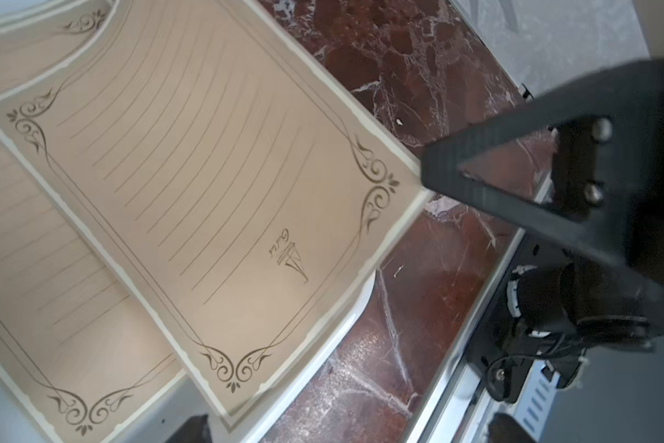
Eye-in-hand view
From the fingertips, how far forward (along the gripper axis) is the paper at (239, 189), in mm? Looking down the gripper's axis, the fingertips are behind the paper at (239, 189) by 145 millimeters.
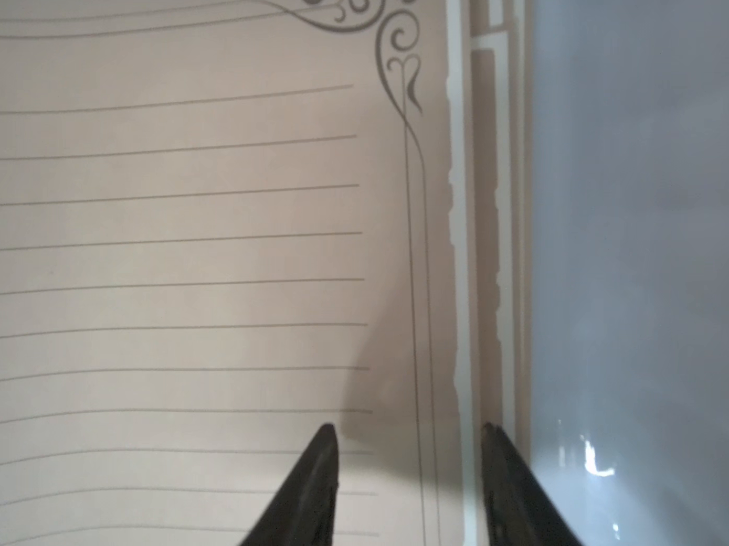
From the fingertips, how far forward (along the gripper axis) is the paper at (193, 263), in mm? Looking down the gripper's axis, the fingertips are behind the paper at (193, 263) by 23 millimeters.
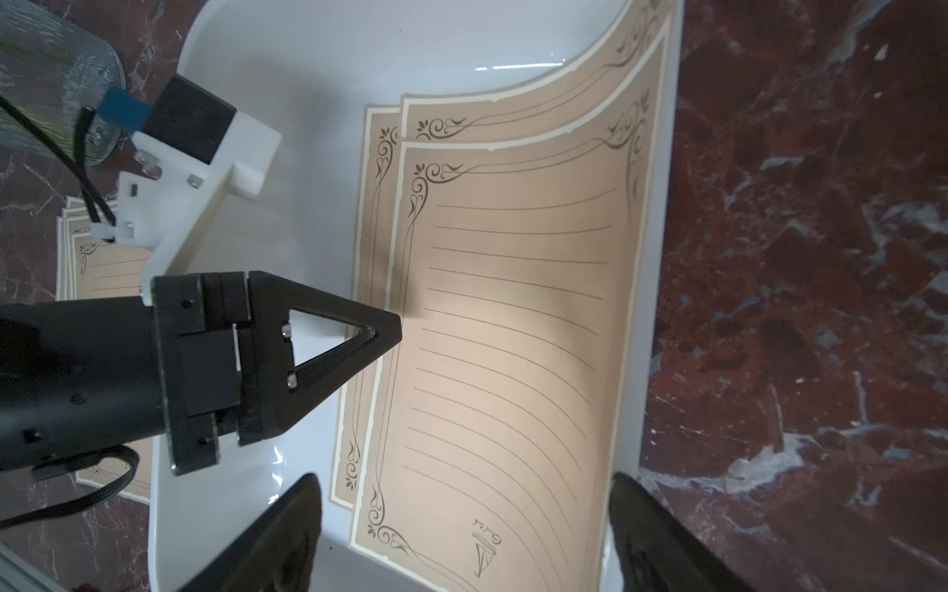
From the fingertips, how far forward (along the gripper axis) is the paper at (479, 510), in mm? Looking down the gripper's axis, the fingertips are behind the paper at (479, 510) by 59 millimeters.
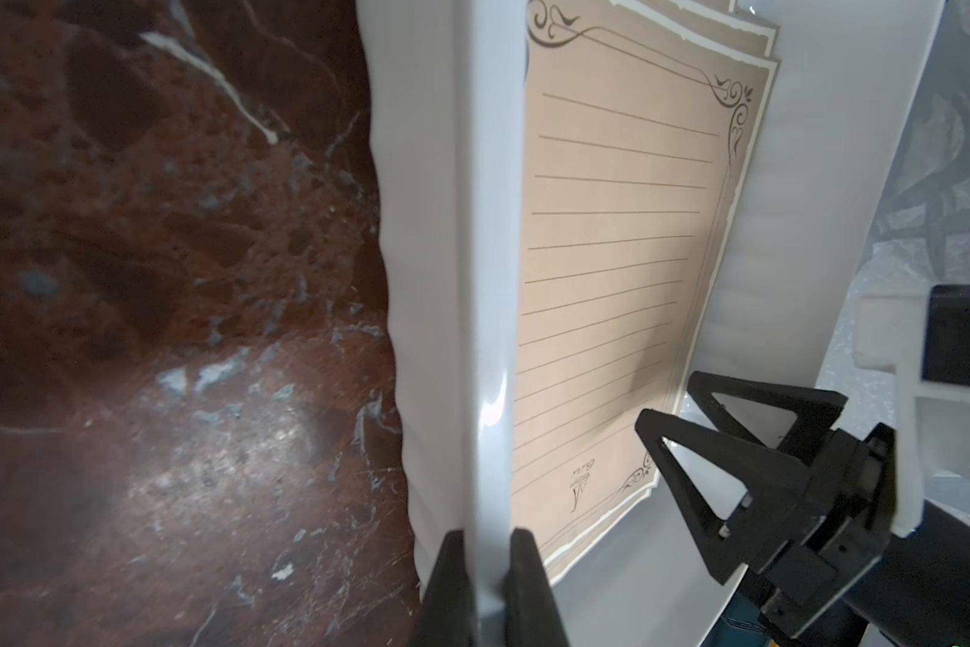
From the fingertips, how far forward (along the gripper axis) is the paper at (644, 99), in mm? Looking down the gripper's axis, the fingertips are behind the paper at (644, 99) by 117 millimeters.
